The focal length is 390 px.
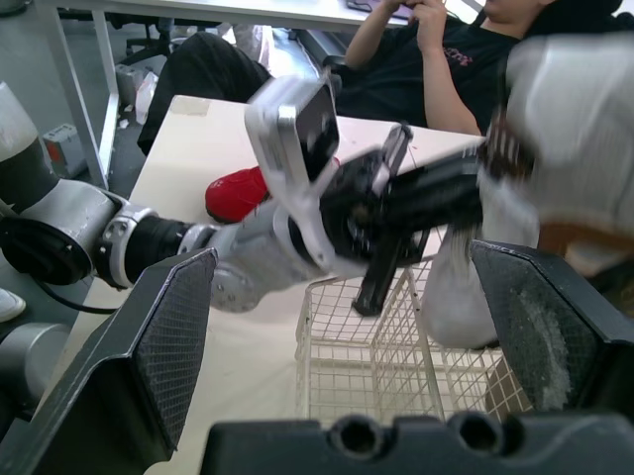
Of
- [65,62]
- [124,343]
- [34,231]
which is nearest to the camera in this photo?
[124,343]

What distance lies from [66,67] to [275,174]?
1.093 metres

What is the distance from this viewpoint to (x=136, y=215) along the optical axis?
29.7 centimetres

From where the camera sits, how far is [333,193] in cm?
19.6

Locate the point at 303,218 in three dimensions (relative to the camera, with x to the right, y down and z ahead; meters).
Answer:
(-0.007, -0.009, 0.202)

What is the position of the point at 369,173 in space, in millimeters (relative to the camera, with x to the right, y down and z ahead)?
(25, -30, 190)

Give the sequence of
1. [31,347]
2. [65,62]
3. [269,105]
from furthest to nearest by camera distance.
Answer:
[65,62], [31,347], [269,105]

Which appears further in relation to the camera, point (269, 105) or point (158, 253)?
point (158, 253)

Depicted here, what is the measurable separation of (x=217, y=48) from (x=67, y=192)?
735mm

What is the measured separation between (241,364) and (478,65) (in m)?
0.855

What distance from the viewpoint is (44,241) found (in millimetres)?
269

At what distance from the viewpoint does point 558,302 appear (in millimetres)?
68

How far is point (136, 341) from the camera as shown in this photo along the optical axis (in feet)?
0.202

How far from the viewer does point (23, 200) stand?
0.890 feet

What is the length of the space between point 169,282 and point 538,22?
110.2 cm

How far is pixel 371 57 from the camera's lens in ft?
3.332

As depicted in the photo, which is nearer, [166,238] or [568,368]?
[568,368]

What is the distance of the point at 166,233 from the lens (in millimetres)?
291

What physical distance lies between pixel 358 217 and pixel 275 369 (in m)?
0.204

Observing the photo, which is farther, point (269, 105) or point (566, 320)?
point (269, 105)

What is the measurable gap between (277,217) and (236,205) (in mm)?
211

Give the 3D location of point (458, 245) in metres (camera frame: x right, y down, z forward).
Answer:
(0.067, 0.005, 0.185)

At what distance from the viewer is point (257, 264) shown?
259 mm
